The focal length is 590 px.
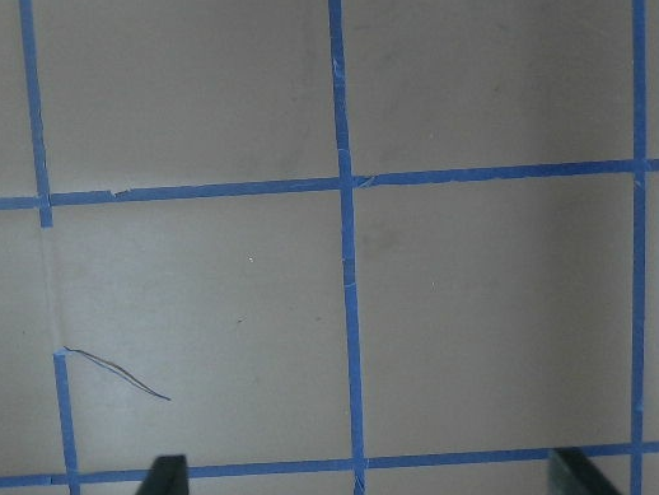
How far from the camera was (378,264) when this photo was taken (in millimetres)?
488

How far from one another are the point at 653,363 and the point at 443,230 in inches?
8.32

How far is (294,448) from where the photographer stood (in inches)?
19.86

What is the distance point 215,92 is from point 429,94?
17.0 cm

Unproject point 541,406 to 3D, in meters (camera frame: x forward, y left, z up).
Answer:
(0.503, -0.179, -0.135)

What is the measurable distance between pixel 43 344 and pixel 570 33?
497 millimetres

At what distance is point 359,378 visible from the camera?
0.499m

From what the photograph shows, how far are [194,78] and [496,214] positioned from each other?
267mm

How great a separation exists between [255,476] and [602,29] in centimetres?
46.4

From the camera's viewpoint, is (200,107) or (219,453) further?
(219,453)

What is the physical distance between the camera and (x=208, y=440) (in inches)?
19.79

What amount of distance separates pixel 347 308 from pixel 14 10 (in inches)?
14.00

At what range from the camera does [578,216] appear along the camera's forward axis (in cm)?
48.6

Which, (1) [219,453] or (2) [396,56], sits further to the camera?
(1) [219,453]

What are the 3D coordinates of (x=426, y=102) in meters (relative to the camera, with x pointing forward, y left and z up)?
(0.474, -0.078, 0.116)

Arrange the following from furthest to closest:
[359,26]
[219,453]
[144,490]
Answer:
1. [219,453]
2. [359,26]
3. [144,490]

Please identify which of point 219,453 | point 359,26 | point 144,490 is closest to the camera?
point 144,490

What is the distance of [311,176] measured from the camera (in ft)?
1.574

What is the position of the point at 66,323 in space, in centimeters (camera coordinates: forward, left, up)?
(49.0, 21.9, -6.4)

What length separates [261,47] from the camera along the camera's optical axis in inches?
18.42

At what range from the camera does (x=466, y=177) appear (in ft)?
1.580

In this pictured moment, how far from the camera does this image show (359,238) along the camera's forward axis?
0.486m
